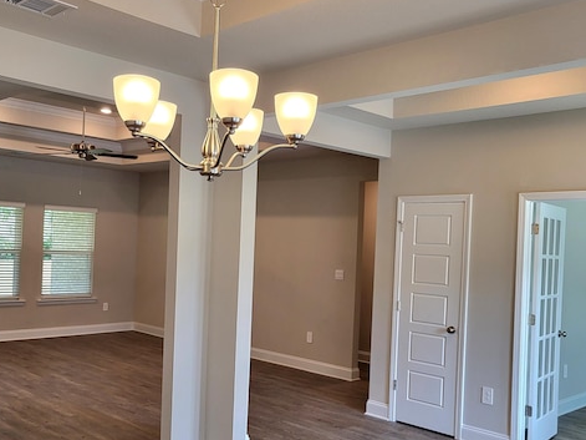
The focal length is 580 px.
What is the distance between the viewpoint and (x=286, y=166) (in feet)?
25.6

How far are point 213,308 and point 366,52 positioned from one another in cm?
197

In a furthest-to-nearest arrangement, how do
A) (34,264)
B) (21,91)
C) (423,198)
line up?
(34,264), (423,198), (21,91)

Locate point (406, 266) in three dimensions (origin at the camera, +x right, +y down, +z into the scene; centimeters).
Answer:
(104, 43, 546)

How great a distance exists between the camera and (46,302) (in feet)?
28.6

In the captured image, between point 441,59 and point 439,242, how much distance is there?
241cm

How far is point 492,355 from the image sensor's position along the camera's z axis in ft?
16.0

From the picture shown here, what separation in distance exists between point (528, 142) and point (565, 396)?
286cm

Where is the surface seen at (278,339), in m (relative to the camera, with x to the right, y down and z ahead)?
(-0.20, 1.59, 7.74)

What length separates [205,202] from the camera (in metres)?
4.10

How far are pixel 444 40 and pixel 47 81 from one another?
220 cm

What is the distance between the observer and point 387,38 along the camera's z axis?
316cm

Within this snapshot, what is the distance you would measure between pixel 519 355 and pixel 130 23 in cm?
376

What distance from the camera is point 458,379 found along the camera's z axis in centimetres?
503

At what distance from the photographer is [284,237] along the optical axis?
7776mm

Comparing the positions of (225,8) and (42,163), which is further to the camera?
(42,163)

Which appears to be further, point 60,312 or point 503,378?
point 60,312

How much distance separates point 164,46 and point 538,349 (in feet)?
12.2

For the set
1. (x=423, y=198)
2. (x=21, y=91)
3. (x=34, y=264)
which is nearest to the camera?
(x=21, y=91)

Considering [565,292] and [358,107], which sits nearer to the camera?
[358,107]

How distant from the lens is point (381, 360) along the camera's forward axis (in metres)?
5.59

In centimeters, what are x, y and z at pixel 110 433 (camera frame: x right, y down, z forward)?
(-148, 172, 460)

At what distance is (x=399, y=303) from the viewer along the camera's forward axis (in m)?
5.48
